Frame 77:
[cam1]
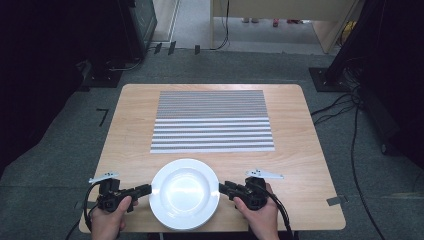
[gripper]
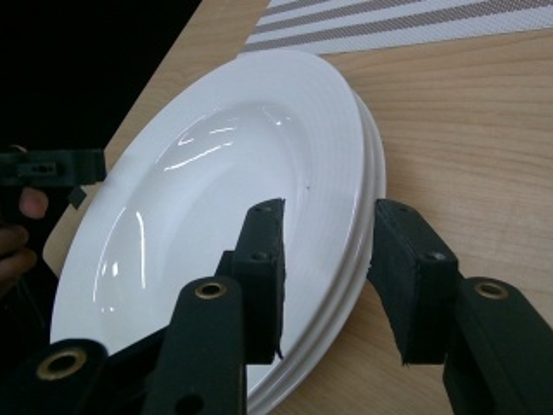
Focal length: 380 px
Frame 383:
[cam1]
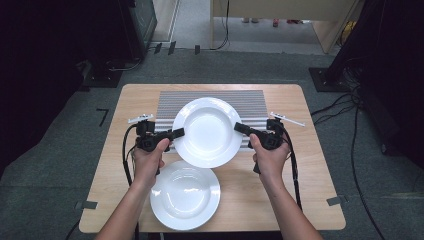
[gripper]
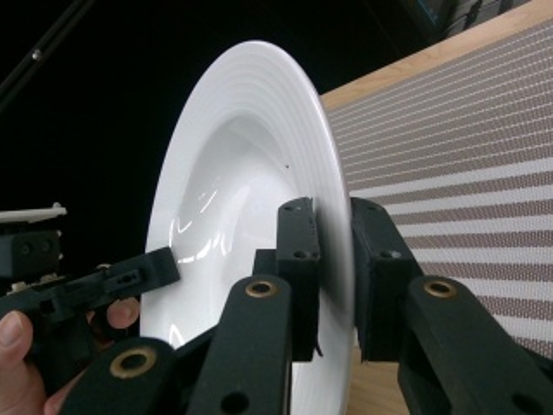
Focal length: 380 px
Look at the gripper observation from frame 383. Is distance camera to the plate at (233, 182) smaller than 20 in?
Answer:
Yes.
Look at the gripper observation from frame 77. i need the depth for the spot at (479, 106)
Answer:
7.0 in.
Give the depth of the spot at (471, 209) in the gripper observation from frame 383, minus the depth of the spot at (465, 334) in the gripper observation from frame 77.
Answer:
8.3 in.
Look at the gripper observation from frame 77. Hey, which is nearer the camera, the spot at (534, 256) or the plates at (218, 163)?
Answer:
The spot at (534, 256).
